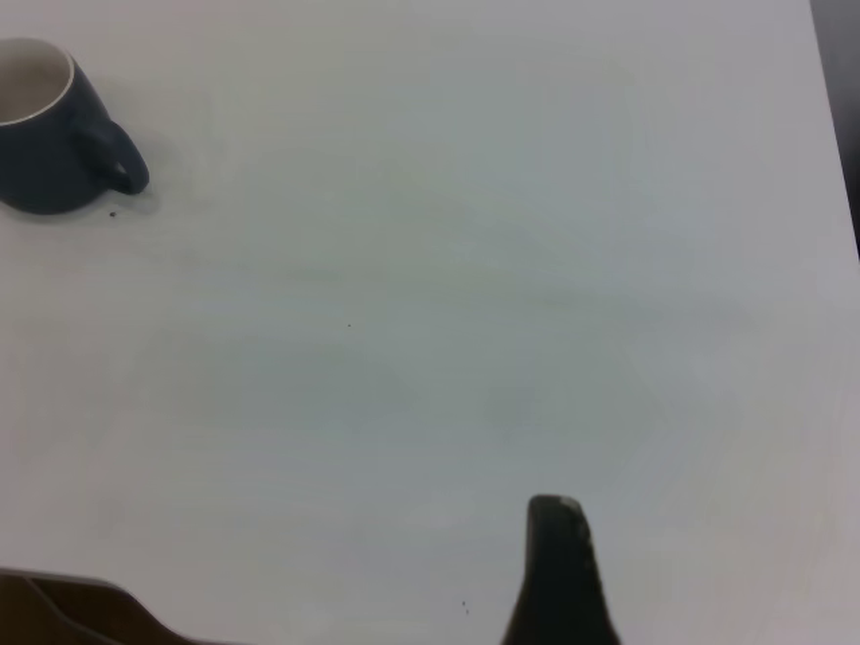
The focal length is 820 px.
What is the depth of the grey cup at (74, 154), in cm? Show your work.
Actual span ~ 10.0 cm
Edges: (74, 59), (74, 210)
Apparent span = 210 - 59 = 151 px
Distance = focal length * actual span / apparent span = 820 * 10.0 / 151 = 54.3 cm
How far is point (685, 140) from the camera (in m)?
0.604
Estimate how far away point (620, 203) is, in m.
0.577
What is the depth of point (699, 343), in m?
0.525
